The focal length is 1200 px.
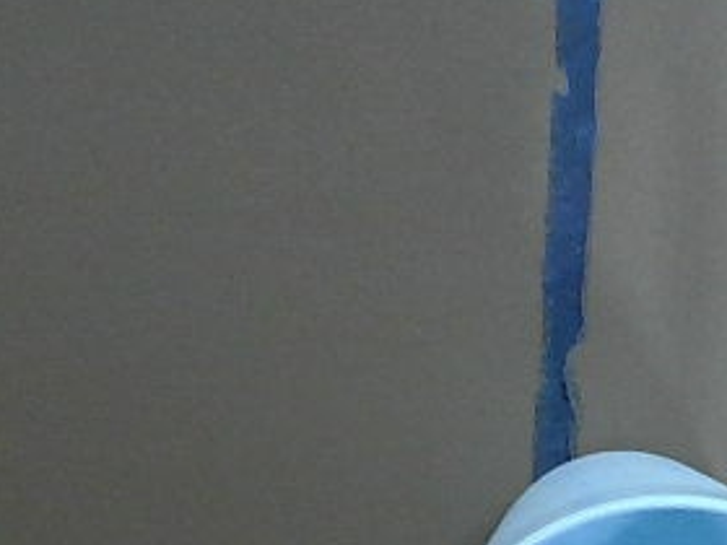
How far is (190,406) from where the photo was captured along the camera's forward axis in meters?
0.264

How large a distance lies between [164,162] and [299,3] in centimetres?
4.4

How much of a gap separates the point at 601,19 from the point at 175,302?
10.8 centimetres

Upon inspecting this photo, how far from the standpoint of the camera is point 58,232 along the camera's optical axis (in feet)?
0.873

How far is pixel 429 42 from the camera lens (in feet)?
0.828

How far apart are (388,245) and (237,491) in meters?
0.062

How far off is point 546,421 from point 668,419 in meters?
0.026

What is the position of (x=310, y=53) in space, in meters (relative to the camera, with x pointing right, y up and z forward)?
(-0.011, 0.046, 0.256)

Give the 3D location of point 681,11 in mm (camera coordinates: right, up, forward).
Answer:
(66, 55, 245)

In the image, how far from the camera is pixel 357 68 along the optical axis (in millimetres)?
255

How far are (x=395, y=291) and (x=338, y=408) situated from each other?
1.10 inches

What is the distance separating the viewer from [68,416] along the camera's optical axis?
268mm

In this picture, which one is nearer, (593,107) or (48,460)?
(593,107)

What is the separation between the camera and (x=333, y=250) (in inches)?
10.16

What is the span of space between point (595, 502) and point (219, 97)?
0.124m

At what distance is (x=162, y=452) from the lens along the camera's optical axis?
266 millimetres

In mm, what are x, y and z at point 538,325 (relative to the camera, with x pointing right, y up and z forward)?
(37, -11, 253)

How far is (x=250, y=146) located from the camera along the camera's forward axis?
0.850 ft

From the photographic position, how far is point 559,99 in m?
0.249
